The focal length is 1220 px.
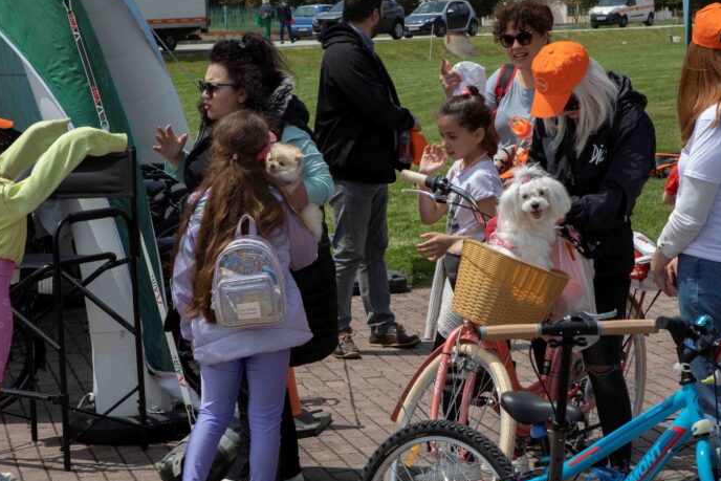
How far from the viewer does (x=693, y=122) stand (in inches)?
176

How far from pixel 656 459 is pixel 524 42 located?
9.19 feet

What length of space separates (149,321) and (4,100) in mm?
3350

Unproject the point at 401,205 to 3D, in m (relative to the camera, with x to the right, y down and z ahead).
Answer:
(0.48, -0.40, 14.02)

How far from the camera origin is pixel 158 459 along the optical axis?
610 cm

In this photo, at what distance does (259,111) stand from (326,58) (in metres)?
2.46

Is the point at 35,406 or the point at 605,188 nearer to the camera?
the point at 605,188

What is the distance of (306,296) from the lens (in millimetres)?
5228

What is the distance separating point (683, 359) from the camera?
3622 mm

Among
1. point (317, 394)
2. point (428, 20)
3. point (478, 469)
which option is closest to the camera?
point (478, 469)

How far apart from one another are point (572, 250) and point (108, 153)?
2.30m

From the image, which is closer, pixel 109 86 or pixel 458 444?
pixel 458 444

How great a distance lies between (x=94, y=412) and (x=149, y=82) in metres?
4.97

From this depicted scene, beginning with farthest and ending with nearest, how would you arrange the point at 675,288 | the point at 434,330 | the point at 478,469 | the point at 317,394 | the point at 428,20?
the point at 428,20 > the point at 317,394 > the point at 434,330 > the point at 675,288 > the point at 478,469

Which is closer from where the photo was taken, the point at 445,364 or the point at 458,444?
the point at 458,444

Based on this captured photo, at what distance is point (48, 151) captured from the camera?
515cm

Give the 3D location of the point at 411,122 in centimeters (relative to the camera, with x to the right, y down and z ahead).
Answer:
(33, -76, 782)

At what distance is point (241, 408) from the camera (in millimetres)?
5505

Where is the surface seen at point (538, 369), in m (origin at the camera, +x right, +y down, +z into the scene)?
(0.71, 0.51, 4.82)

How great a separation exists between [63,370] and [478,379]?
211 cm

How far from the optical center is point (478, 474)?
392 cm

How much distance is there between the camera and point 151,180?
355 inches

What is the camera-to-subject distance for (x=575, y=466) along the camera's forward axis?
12.5 feet
